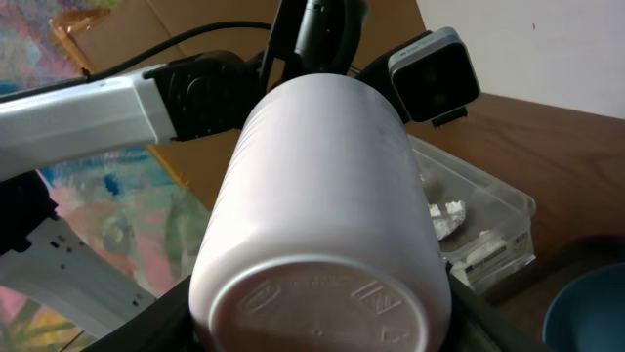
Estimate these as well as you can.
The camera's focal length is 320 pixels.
Between pixel (335, 210) and pixel (443, 19), the lens is nearest to pixel (335, 210).
Between pixel (517, 256) and pixel (521, 135), the lens is nearest to pixel (517, 256).
Between pixel (492, 115) and pixel (425, 229), the lens is nearest to pixel (425, 229).
